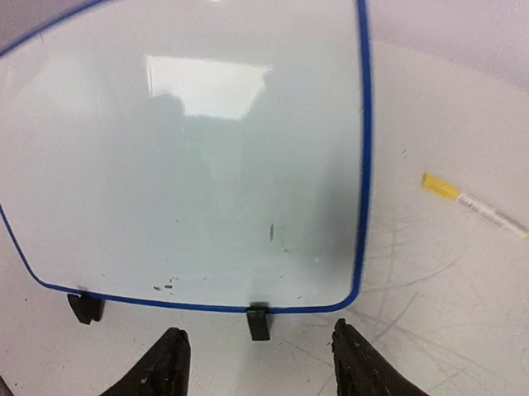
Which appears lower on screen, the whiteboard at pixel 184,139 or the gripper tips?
the gripper tips
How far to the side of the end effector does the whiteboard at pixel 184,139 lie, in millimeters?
41 millimeters left
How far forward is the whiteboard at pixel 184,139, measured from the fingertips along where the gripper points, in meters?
about 0.082 meters
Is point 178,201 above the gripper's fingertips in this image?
yes
